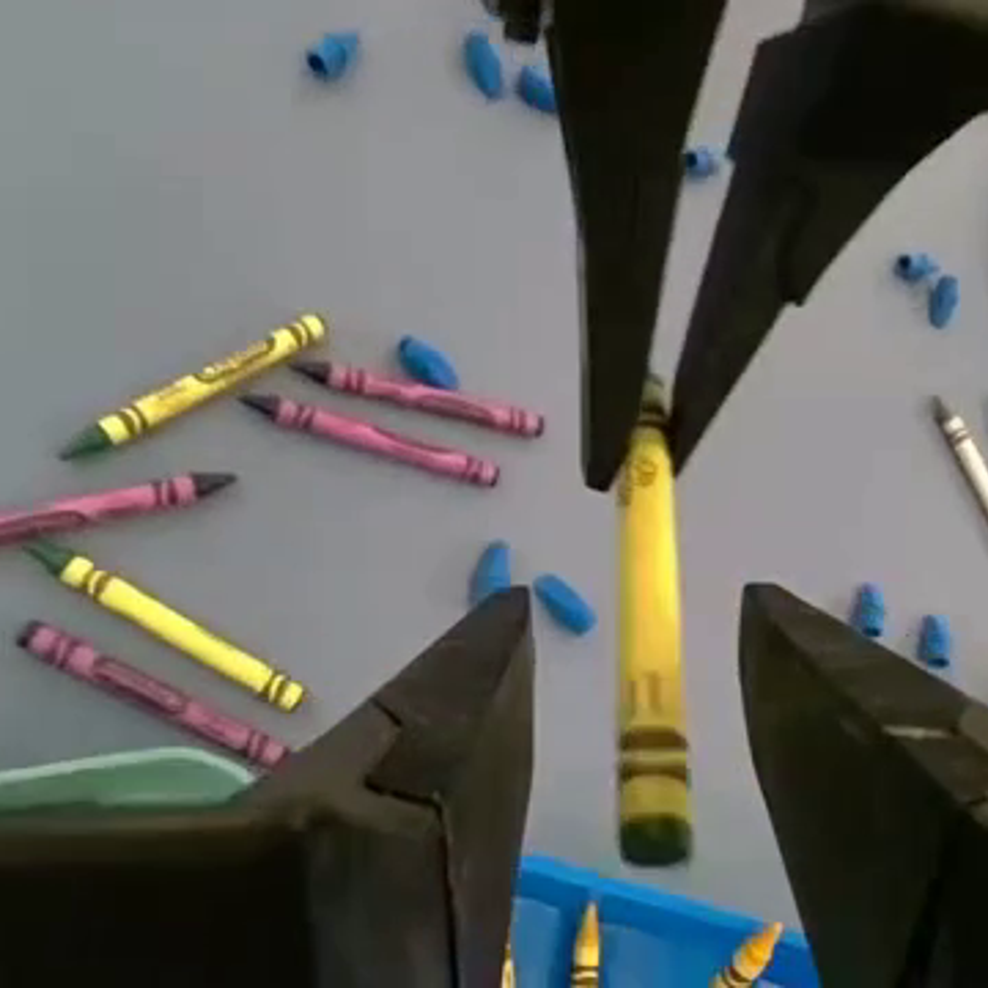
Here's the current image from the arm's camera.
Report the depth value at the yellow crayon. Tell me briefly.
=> Looks like 4.3 inches.
